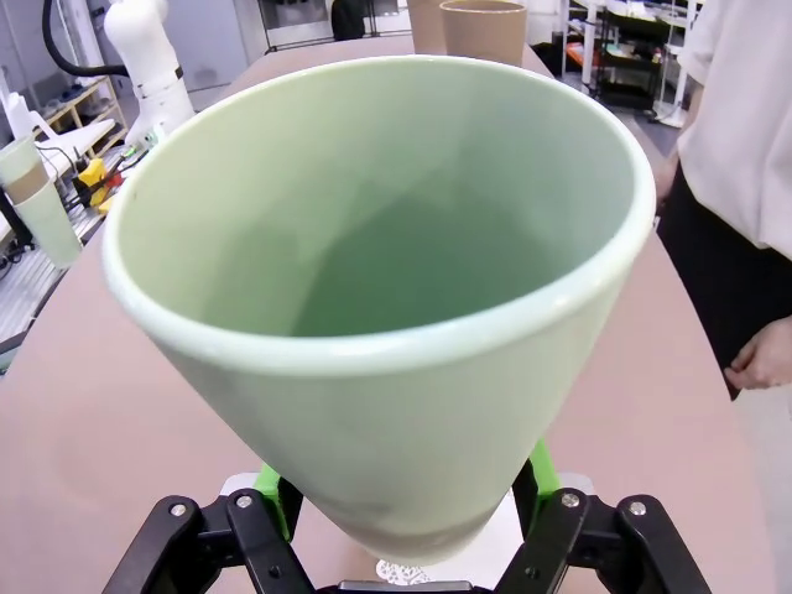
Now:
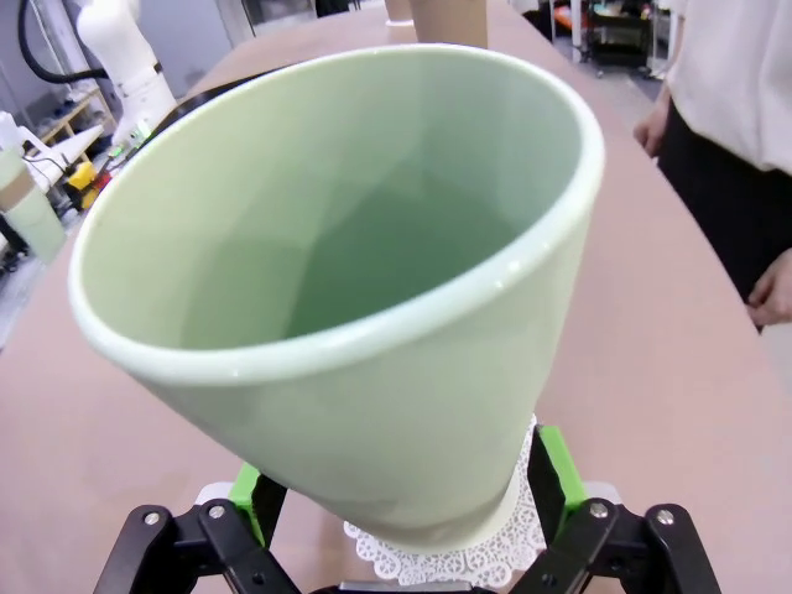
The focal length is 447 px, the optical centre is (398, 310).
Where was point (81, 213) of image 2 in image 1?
[88, 208]
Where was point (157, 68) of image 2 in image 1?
[178, 73]
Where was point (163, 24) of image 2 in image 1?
[180, 17]
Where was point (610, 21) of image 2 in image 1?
[621, 62]
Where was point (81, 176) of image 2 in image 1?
[91, 172]
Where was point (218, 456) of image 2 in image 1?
hidden
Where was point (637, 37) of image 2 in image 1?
[646, 80]
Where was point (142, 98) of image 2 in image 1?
[161, 101]
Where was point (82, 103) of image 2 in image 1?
[90, 88]
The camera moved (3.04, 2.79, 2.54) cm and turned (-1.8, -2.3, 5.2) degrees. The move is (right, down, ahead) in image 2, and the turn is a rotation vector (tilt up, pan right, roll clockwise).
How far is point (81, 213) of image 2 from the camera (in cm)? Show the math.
In image 1: (88, 208)
Lens distortion: too large to triangulate
Depth: about 79.1 cm
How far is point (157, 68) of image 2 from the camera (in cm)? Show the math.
In image 1: (178, 73)
Lens distortion: too large to triangulate
Depth: about 75.8 cm
